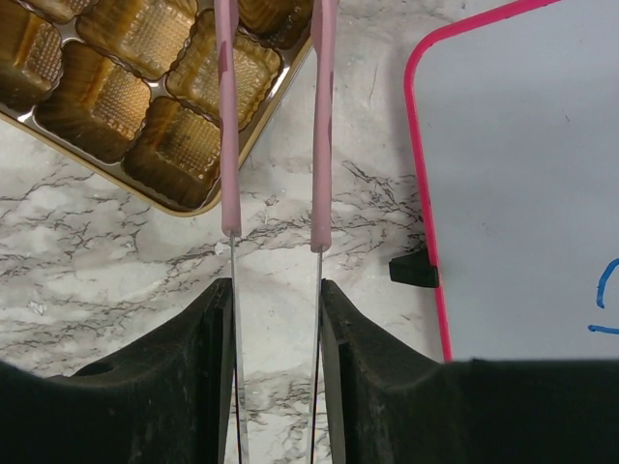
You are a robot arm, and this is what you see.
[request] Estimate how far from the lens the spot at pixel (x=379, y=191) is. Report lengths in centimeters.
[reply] 26.7
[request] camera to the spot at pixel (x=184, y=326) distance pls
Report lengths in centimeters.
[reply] 9.7
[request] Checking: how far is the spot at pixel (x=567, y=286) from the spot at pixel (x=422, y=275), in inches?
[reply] 2.8
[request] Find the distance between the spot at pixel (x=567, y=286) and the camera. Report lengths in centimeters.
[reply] 21.1
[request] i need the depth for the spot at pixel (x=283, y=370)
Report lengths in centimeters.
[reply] 28.9
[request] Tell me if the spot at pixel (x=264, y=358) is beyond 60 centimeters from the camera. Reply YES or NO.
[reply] NO.
